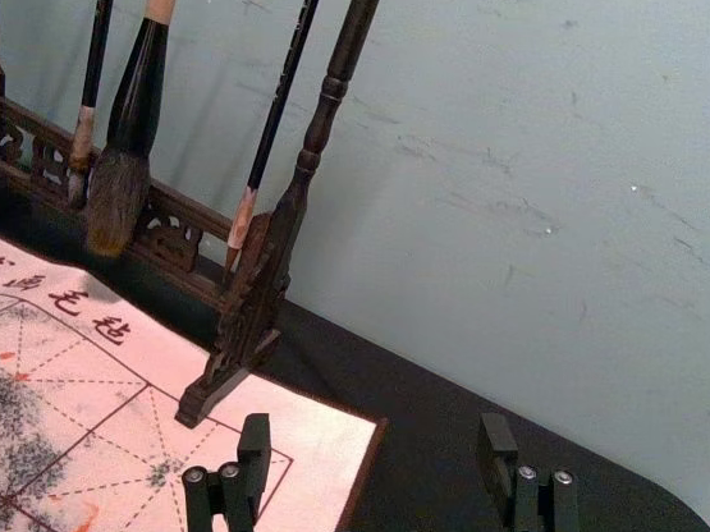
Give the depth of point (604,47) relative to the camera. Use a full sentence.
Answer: In camera coordinates, point (604,47) has a depth of 32.9 centimeters.
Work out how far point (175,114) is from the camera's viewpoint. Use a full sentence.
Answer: Looking through the camera, point (175,114) is about 42.9 centimeters away.
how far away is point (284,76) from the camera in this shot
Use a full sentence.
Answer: The distance from the camera to point (284,76) is 25.1 centimeters.
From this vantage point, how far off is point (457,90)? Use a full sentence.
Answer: In this image, the depth of point (457,90) is roughly 36.2 centimeters.
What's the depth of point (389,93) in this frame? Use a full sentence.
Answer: Point (389,93) sits 37.5 centimeters from the camera.
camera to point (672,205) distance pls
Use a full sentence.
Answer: In camera coordinates, point (672,205) has a depth of 34.8 centimeters.
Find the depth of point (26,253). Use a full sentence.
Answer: Seen from the camera, point (26,253) lies at a depth of 37.2 centimeters.
